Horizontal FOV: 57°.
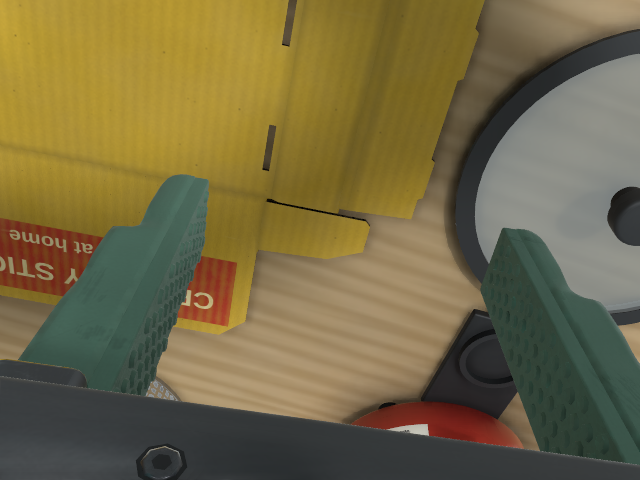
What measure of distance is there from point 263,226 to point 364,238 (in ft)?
0.244

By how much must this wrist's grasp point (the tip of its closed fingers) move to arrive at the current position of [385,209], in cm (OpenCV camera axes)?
(3.8, -2.1, 26.5)

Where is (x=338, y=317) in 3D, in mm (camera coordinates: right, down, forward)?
(15, 63, 480)

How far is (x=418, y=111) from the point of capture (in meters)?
0.376

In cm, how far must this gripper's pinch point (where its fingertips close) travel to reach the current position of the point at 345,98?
23.8

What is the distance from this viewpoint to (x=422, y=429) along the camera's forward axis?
19.33 inches

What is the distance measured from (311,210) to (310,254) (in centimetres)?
3.8

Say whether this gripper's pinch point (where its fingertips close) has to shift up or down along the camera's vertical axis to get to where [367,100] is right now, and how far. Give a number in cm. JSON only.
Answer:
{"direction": "up", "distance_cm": 8.7}

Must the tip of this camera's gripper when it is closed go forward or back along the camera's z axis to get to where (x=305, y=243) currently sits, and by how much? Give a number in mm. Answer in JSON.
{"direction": "forward", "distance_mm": 285}

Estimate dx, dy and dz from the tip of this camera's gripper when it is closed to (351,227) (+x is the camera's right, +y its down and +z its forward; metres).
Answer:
(0.015, -0.008, 0.275)

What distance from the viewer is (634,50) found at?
34.0 centimetres

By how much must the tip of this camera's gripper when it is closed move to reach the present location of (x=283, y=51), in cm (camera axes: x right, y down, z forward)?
(-3.0, -11.4, 20.7)

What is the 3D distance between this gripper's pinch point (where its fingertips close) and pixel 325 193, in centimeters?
26.2

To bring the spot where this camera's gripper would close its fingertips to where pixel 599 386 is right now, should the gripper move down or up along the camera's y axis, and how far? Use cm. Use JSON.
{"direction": "down", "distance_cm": 2.6}

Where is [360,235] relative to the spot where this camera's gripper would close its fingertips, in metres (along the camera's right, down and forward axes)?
(0.022, -0.002, 0.278)

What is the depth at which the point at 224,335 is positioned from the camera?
499 millimetres

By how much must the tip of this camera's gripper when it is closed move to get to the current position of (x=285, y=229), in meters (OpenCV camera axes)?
(-0.033, -0.007, 0.279)

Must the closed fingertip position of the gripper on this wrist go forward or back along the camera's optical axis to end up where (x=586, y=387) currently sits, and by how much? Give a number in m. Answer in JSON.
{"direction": "back", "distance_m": 0.053}

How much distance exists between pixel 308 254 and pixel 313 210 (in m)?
0.038

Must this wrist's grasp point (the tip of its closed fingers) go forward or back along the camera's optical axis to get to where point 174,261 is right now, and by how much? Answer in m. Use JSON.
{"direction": "back", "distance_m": 0.037}
